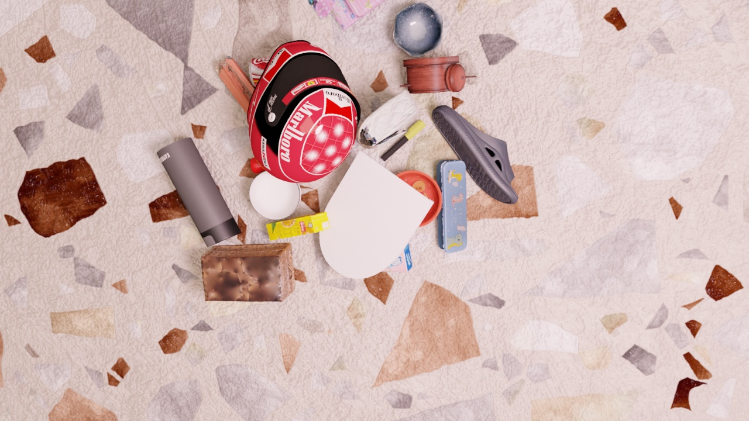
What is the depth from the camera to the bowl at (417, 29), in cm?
115.6
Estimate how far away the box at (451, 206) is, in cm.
119.5
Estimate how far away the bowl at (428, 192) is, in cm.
120.1
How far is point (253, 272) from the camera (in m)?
1.154
